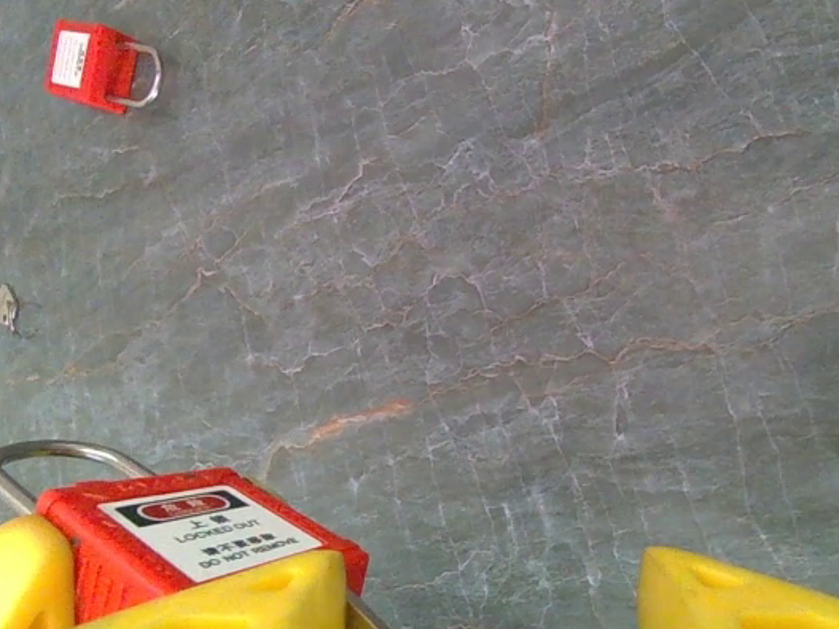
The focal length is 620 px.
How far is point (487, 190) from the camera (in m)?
0.218
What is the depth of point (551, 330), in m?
0.206
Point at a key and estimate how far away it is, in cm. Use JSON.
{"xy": [2, 300], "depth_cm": 38.6}
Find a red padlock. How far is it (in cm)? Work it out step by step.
Location: (91, 70)
Edges: (93, 105), (115, 30)
Size in the image = √((115 − 93)² + (105 − 30)²) = 78 px
Real size ≈ 3.9 cm
Depth = focal length × real size / size in the image = 620 × 3.9 / 78 = 31.0 cm
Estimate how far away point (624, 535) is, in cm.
19.2
